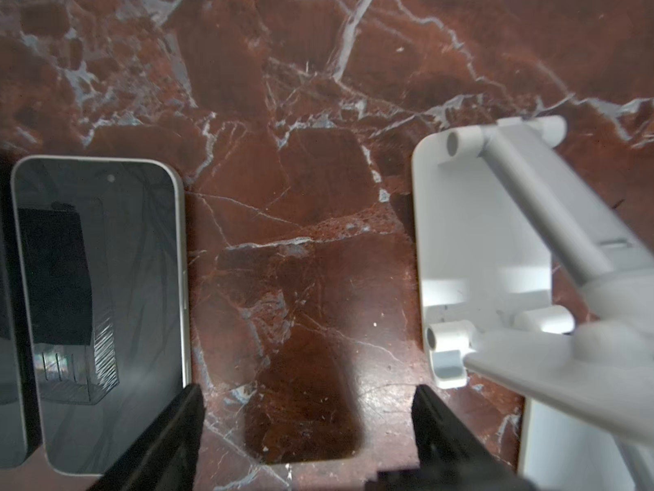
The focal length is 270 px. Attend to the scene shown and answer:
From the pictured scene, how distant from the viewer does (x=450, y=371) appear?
0.134 meters

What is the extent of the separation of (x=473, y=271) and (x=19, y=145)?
218 millimetres

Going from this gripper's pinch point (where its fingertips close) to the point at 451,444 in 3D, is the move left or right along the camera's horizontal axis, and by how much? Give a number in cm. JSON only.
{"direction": "right", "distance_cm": 3.7}

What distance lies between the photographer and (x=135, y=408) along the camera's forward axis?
0.130 metres

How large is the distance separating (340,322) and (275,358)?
3.8 centimetres

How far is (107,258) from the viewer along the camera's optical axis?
0.118 meters

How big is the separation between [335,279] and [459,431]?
0.258 feet

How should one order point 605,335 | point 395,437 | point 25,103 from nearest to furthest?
point 605,335 → point 25,103 → point 395,437

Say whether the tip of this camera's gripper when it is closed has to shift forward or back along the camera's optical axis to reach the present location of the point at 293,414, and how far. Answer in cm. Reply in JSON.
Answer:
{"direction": "forward", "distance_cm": 5.1}

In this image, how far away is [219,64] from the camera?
12.1 cm

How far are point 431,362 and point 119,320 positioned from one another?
149mm

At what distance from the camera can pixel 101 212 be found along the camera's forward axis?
0.115 m

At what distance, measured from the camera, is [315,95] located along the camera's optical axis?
0.127 metres

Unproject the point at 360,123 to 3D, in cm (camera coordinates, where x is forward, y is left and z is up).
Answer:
(13.1, -1.6, 5.4)

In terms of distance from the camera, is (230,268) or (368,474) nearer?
(230,268)

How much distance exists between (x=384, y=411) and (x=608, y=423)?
0.360 ft

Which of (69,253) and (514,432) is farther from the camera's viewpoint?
(514,432)

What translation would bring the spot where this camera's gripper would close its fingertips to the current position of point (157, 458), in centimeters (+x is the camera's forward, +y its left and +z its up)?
(-2.9, 3.6, 0.0)

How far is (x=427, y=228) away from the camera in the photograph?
0.133m

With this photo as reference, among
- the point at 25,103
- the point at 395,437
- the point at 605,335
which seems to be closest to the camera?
the point at 605,335

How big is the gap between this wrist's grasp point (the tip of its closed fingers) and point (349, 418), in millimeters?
69

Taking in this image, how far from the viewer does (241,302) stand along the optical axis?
13.6 cm

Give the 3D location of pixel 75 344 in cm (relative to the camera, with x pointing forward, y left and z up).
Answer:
(12.2, 11.8, -4.4)

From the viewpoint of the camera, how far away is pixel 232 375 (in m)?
0.140

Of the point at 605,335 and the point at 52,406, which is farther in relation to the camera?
the point at 52,406

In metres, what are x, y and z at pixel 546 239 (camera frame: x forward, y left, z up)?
(0.091, -0.069, 0.002)

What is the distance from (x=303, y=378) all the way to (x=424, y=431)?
7.1 centimetres
